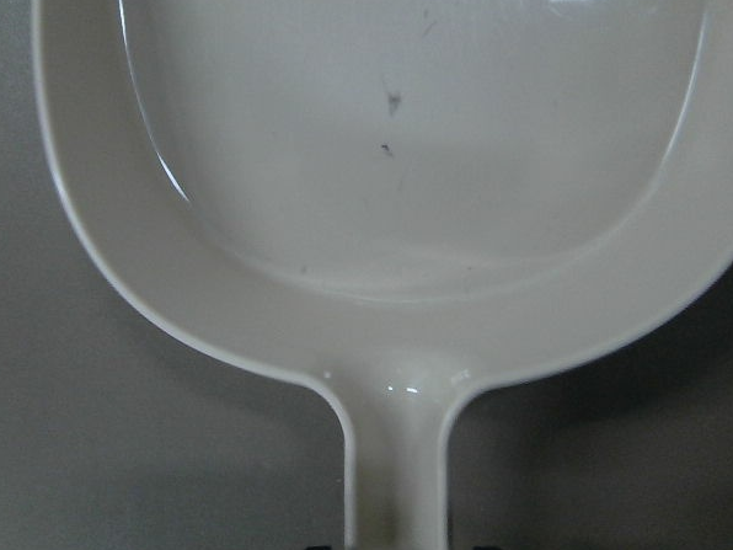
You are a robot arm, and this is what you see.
- Find the depth of the spot at pixel [731, 497].
- approx. 8 inches
- How far away does the spot at pixel [487, 158] sit from the point where this was shot?
- approx. 8 inches
- If I'm looking through this camera, how far away is the spot at pixel [406, 522]?
- approx. 6 inches
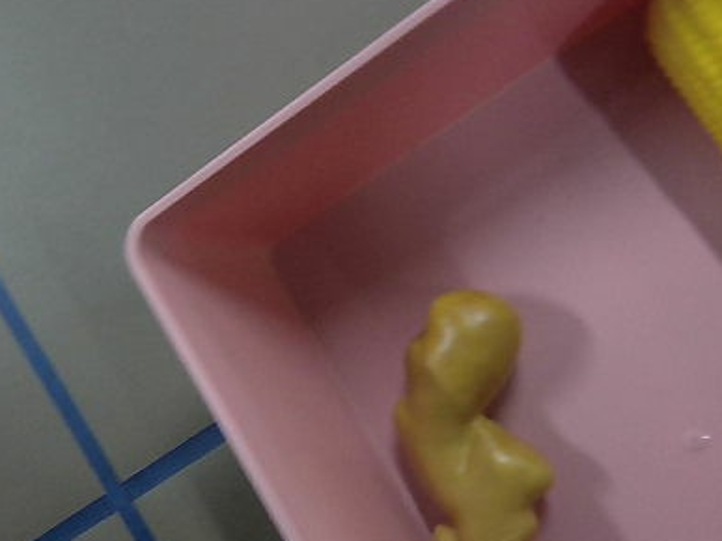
- Find the depth of the spot at pixel [32, 471].
- approx. 16 inches
- How far away does the spot at pixel [8, 495] sit from the point where this was shot?
- approx. 16 inches
- If I'm looking through this camera, how far away is the spot at pixel [202, 502]?
- approx. 15 inches
